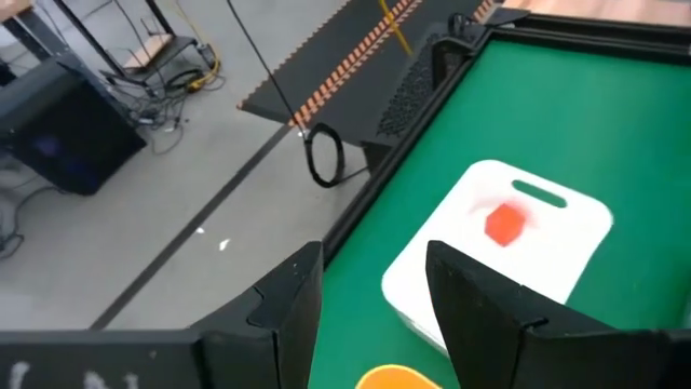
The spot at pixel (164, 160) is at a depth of 81.8 inches.
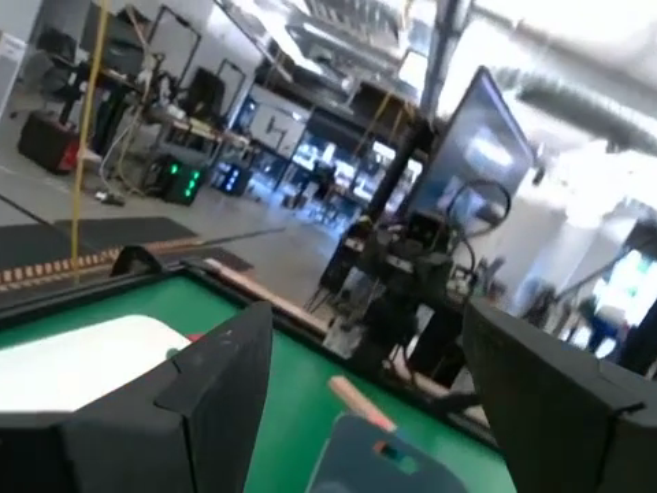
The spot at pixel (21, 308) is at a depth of 17.6 inches.
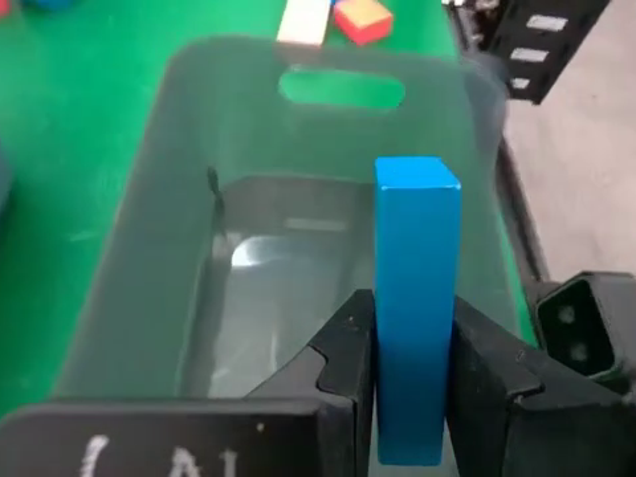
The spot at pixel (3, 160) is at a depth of 8.5 inches.
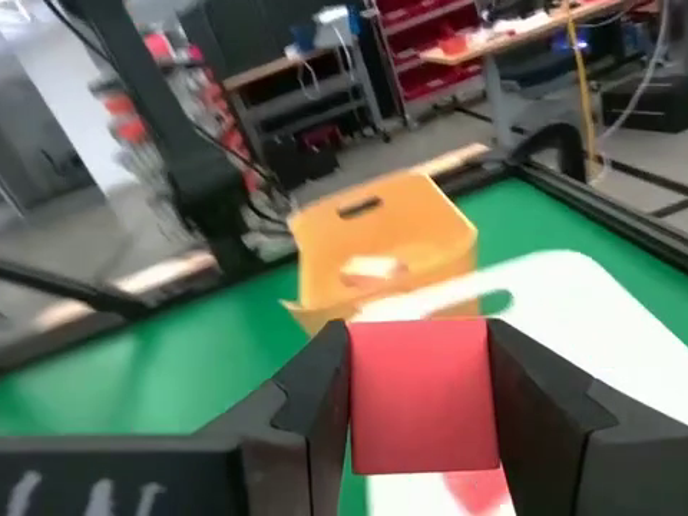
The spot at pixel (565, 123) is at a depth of 20.8 inches.
